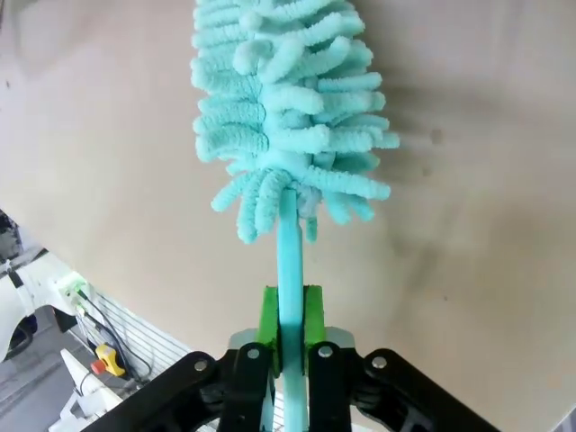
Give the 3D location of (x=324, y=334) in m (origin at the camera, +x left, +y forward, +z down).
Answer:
(-0.013, 0.111, 0.040)

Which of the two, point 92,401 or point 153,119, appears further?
point 92,401

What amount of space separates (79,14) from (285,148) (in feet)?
1.240

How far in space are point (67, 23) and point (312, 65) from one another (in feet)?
1.306

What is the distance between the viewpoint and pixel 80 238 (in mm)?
412

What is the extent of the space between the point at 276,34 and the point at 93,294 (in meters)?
0.833

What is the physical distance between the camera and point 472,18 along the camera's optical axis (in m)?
0.146

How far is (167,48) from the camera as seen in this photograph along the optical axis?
0.242m

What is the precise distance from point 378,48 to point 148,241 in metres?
0.293

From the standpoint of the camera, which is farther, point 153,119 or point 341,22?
point 153,119

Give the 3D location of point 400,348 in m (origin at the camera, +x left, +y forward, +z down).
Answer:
(-0.094, 0.248, 0.105)

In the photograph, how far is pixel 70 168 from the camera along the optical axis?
368 mm

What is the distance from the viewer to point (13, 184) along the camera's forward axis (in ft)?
1.673

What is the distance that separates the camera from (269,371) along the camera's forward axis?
9.4 cm

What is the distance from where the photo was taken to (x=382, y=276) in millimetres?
234

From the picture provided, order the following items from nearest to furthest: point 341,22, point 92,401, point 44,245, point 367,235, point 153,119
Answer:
point 341,22, point 367,235, point 153,119, point 44,245, point 92,401

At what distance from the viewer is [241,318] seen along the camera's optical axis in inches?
12.36

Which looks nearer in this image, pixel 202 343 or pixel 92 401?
pixel 202 343

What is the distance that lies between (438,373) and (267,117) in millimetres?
252

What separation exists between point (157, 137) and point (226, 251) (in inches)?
4.93

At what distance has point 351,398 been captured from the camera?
0.094 m

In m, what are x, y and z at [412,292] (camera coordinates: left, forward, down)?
(-0.093, 0.227, 0.052)

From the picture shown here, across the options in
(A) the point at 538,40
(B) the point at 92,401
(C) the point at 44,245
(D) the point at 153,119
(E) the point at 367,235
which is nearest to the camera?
(A) the point at 538,40
